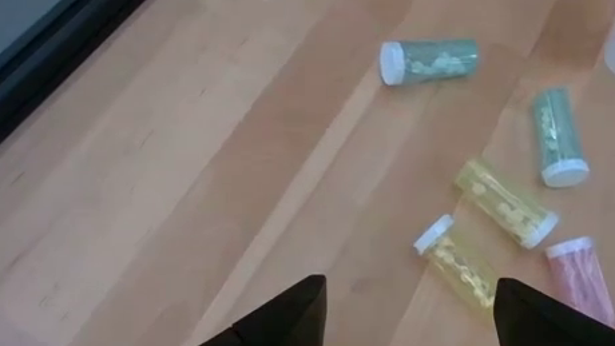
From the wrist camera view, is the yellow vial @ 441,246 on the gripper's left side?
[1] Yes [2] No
[2]
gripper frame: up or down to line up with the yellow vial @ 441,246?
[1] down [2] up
[1]
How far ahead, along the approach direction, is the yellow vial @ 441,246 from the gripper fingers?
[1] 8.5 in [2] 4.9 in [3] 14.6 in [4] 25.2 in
[2]
